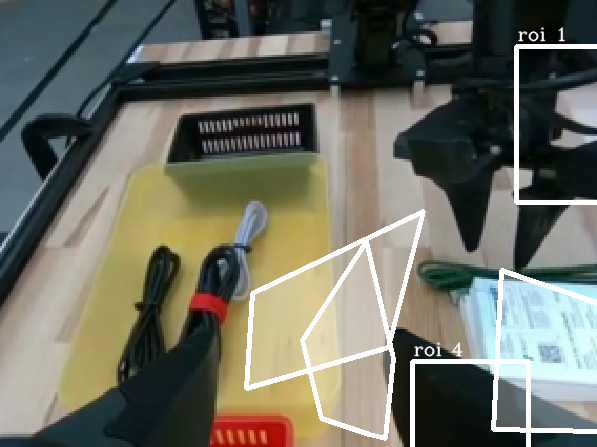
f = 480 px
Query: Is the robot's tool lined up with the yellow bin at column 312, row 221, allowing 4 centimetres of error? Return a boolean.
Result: false
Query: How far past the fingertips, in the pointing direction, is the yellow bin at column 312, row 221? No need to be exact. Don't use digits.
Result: thirty-eight centimetres
